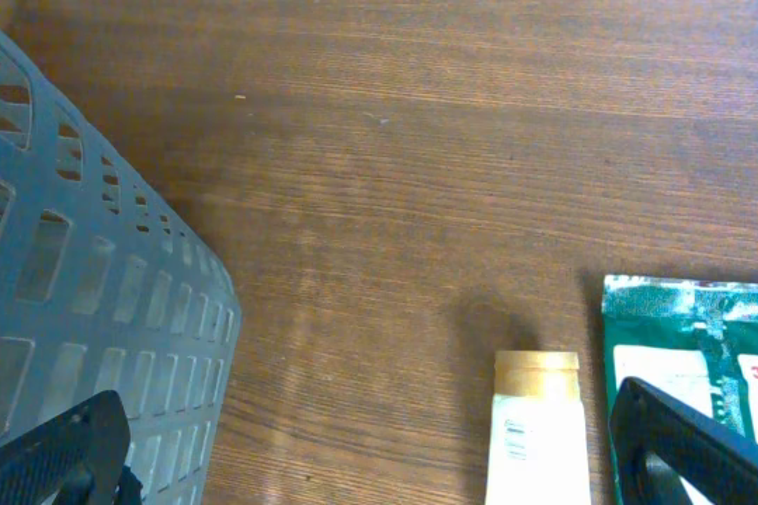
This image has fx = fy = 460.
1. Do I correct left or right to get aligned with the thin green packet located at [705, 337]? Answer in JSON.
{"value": "right"}
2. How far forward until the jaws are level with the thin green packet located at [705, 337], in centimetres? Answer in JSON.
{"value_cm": 16}
